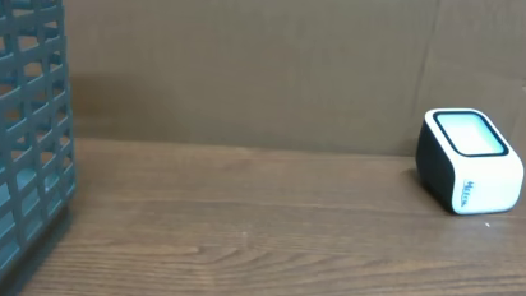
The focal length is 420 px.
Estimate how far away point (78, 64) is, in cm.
59.6
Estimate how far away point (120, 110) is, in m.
0.627
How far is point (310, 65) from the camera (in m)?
0.574
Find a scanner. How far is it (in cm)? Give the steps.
Position in the image: (469, 161)
Endpoints: (415, 162), (521, 162)
Size in the image = 521 - 415 = 106 px
Actual size: about 12.1 cm
Depth = focal length * actual size / size in the image = 420 * 12.1 / 106 = 47.9 cm
